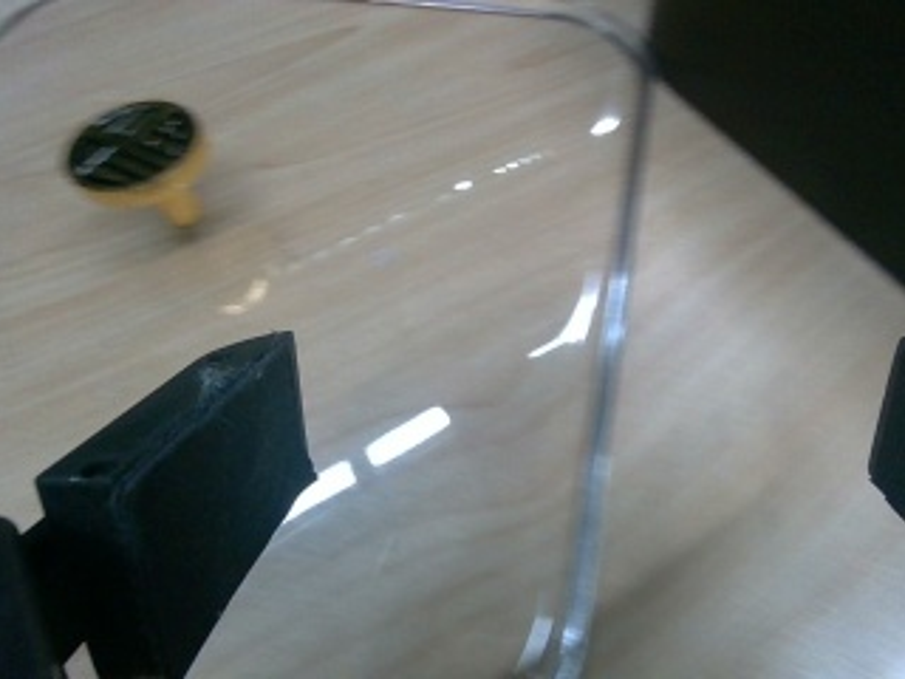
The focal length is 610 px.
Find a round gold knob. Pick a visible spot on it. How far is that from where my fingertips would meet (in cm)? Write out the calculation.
Where the fingertips would meet: at (587, 375), depth ≈ 11.2 cm
Round gold knob: at (137, 151), depth ≈ 14.9 cm
Forward = object depth - fingertip depth = 14.9 - 11.2 = 3.7 cm
Right of the fingertips ≈ -10.7 cm
Down from the fingertips ≈ -5.3 cm
Distance = √(forward² + right² + down²) = √(3.7² + (-10.7)² + (-5.3)²) = 12.5 cm
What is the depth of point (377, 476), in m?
0.14
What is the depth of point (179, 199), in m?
0.16
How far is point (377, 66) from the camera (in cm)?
21.6
